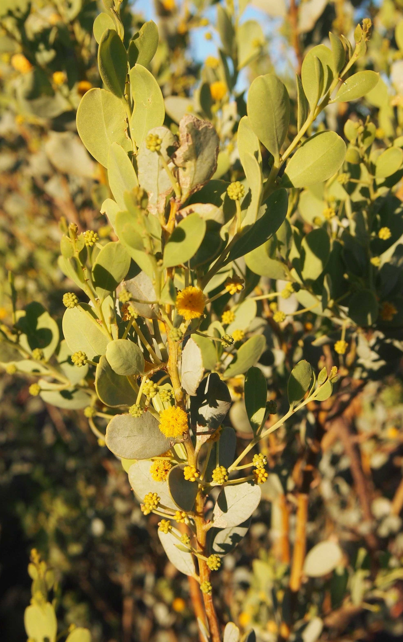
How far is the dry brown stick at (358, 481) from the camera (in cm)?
71.3
